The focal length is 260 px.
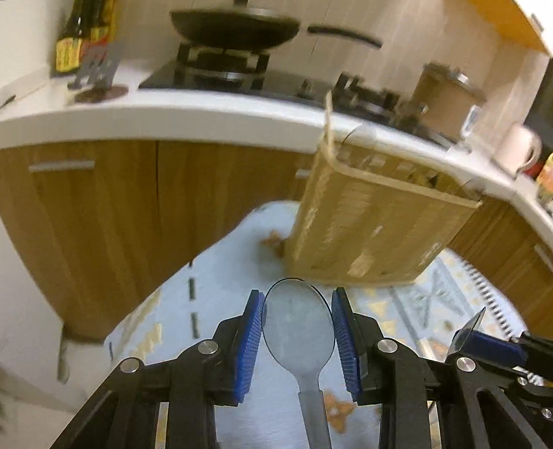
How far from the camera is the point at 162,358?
191 millimetres

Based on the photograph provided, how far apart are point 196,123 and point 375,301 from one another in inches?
12.76

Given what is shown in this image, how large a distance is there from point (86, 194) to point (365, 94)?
69.8 centimetres

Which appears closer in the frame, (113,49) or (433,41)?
(113,49)

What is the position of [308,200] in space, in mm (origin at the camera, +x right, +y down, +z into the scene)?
(31, -23, 253)

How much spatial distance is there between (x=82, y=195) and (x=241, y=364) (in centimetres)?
44.1

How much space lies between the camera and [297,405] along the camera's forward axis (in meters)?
0.183

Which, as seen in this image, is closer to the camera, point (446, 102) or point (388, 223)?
point (388, 223)

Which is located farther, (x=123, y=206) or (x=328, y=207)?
(x=123, y=206)

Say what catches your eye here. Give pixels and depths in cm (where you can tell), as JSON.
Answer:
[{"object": "tan slotted utensil basket", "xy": [376, 222], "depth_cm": 22.8}, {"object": "wok", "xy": [235, 28], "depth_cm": 40.6}, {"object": "kitchen counter", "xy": [213, 116], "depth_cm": 33.0}, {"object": "clear plastic spoon", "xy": [299, 334]}]

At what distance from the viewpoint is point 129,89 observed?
0.340 metres

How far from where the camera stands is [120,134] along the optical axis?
309 mm

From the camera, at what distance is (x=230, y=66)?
0.512 metres

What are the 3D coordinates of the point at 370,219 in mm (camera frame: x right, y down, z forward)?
(84, -5, 226)

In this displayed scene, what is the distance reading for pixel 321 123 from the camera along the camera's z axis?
0.378 meters

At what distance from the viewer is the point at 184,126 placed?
1.081 ft

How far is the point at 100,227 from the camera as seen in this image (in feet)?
1.351

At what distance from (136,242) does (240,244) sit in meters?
0.276
